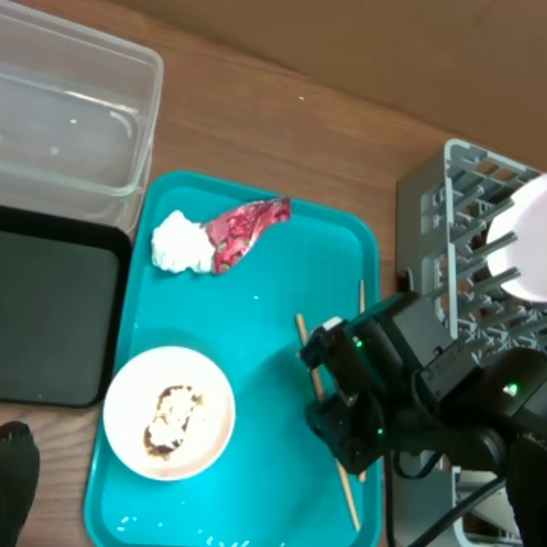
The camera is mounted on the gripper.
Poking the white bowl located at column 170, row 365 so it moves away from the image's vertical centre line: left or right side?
Right
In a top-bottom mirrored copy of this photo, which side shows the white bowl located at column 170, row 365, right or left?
Left
